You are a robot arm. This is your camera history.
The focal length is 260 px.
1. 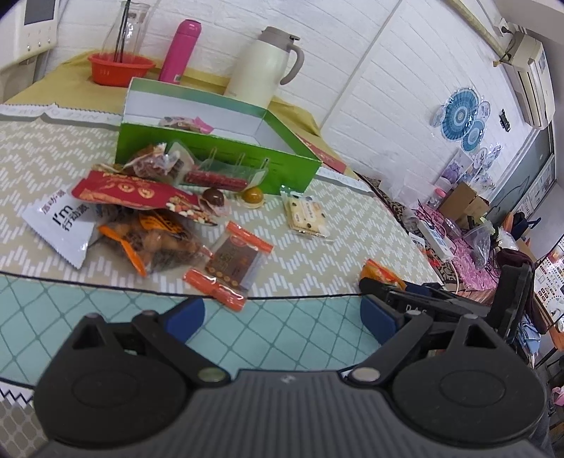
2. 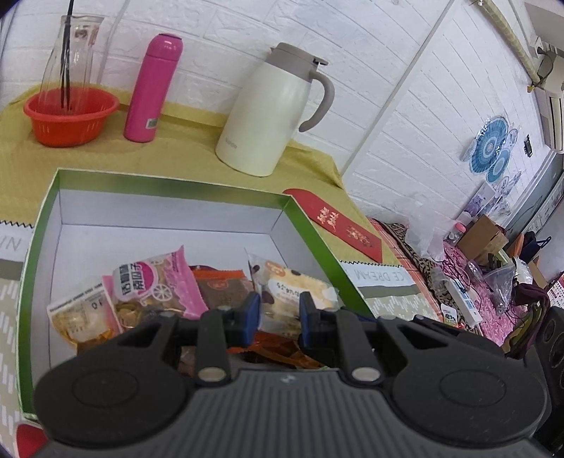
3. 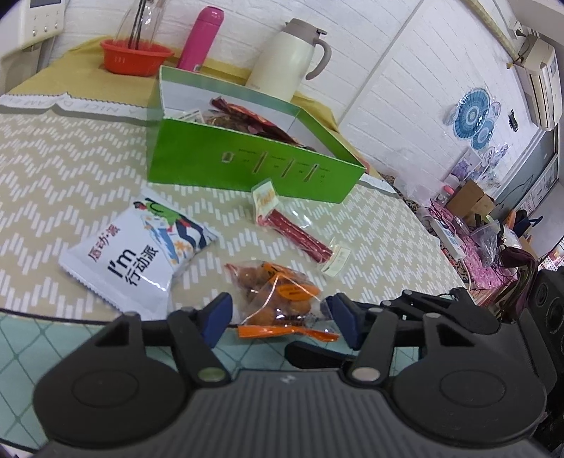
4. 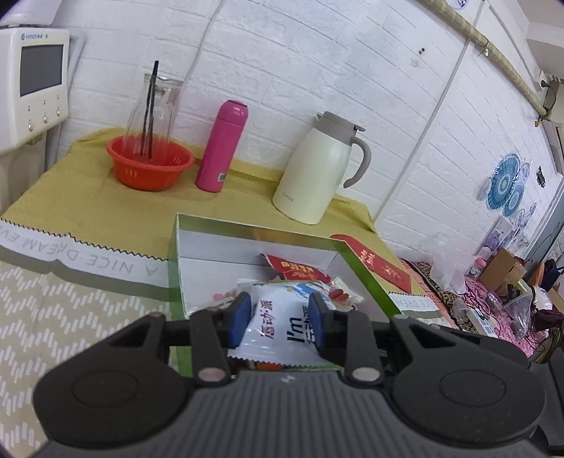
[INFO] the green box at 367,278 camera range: 15.1 in
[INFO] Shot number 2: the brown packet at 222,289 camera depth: 8.1 in
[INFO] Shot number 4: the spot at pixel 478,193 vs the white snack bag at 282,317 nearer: the white snack bag at 282,317
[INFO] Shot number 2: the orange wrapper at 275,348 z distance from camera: 7.1 in
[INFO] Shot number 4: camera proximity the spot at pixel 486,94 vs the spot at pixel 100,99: the spot at pixel 100,99
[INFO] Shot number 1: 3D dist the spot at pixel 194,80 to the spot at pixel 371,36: 23.0 in
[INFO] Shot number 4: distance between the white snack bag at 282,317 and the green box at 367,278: 10.7 in
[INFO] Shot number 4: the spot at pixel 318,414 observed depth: 1.8 in
